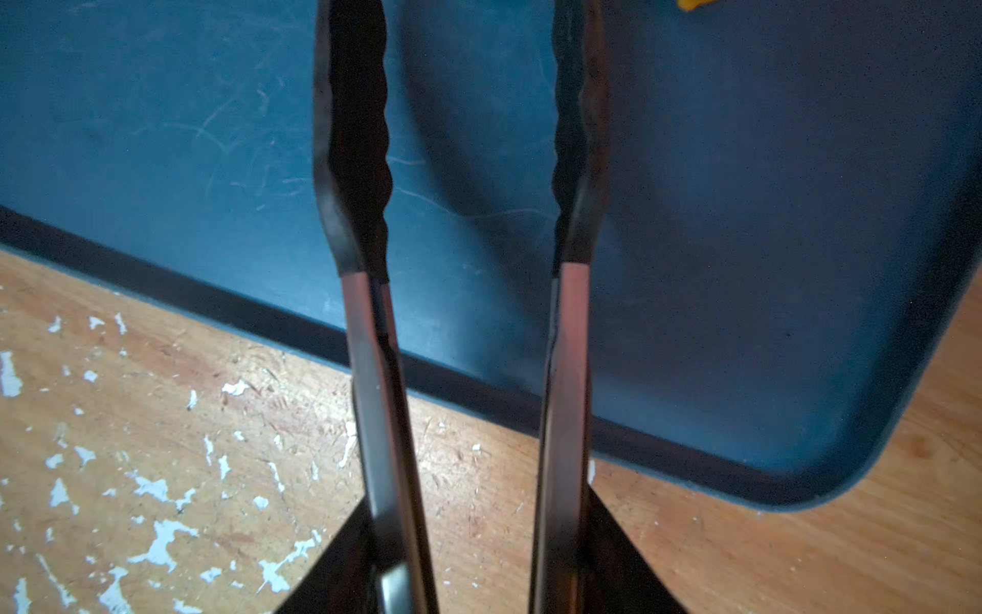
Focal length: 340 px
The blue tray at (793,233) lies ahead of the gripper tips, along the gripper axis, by 6.1 cm.
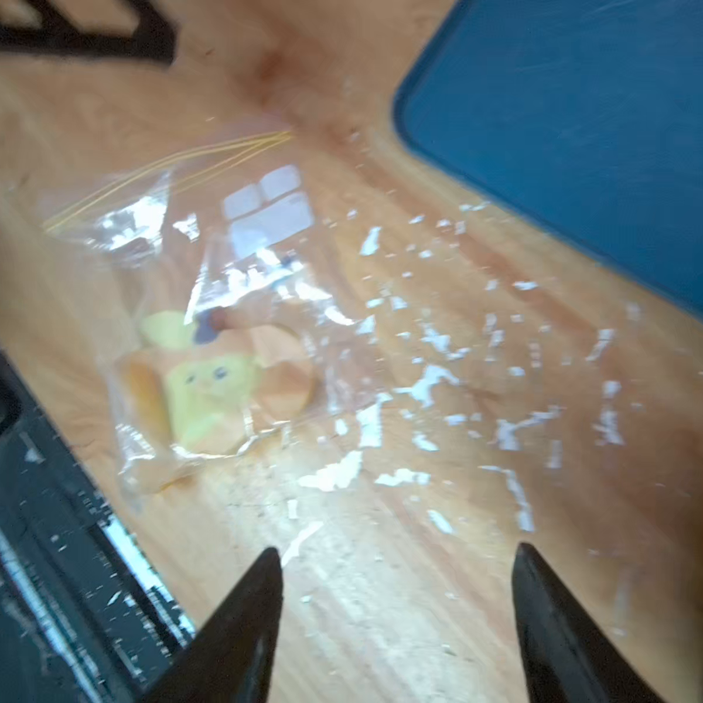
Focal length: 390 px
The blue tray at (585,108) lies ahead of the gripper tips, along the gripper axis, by 22.8 cm.
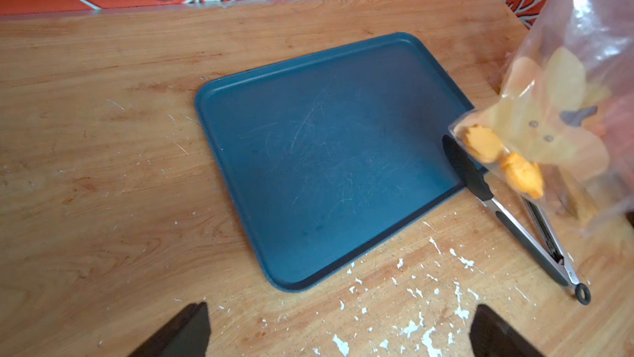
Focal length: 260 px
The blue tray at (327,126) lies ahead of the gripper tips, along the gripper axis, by 27.9 cm.
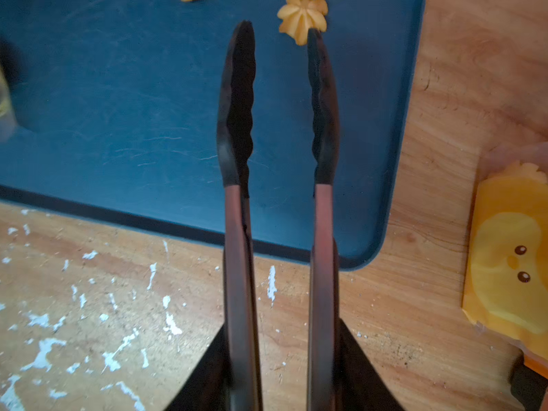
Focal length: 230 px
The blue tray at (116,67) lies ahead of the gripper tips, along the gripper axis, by 15.7 cm.
